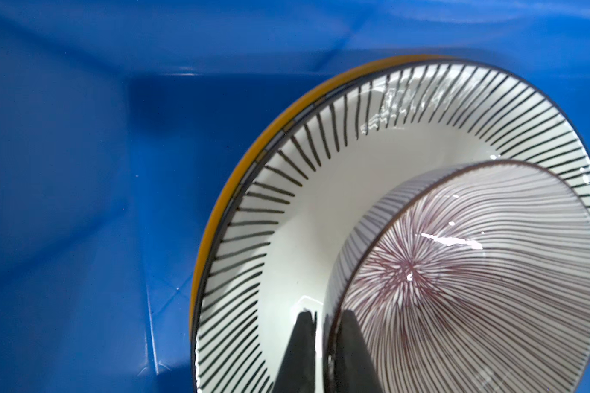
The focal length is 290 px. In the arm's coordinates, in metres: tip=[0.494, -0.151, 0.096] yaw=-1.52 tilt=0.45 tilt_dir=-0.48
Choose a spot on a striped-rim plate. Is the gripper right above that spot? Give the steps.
Striped-rim plate: at (319, 184)
Spot straight below the gripper: (302, 276)
Error right in the picture: about 0.007 m
Error up in the picture: about 0.041 m
Picture right, in the arm's axes = (cos(yaw), sin(yaw)) = (cos(-1.52), sin(-1.52)) = (0.051, -0.999)
Picture up, in the arm's axes = (-sin(yaw), cos(yaw)) = (0.999, 0.051)
Move = error right * picture right + error up * picture up = 0.007 * (0.051, -0.999) + 0.041 * (0.999, 0.051) = (0.041, -0.005) m
New position = tip + move = (0.494, -0.151) + (0.041, -0.005) = (0.535, -0.156) m
Distance to move = sqrt(0.041^2 + (-0.005)^2) = 0.041 m
Lined up (within 0.02 m)? 0.041 >= 0.02, so no
